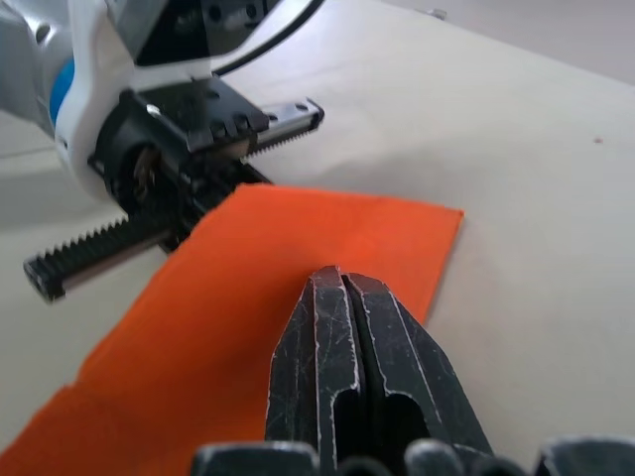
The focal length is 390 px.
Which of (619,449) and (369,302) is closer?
(619,449)

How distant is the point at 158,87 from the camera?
0.145m

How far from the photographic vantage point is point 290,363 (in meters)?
0.064

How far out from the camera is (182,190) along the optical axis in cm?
12.8

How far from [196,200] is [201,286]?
3.8 centimetres

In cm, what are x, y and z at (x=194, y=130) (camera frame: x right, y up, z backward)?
(-3.9, 3.3, -12.3)

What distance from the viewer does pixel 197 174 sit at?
128 millimetres

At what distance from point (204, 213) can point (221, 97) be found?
48 millimetres

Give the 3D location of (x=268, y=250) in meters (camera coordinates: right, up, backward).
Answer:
(-0.014, -0.004, -0.106)

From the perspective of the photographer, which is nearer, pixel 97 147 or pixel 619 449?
pixel 619 449

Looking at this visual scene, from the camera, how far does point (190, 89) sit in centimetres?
14.7

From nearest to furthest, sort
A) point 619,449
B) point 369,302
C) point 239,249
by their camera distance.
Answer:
1. point 619,449
2. point 369,302
3. point 239,249

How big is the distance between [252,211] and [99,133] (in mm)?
67

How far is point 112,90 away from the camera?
0.133 metres

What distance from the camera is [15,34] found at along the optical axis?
0.448ft

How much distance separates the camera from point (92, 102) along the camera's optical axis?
0.420ft

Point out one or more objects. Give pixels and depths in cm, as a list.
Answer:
- orange paper (249,288): 10.3 cm
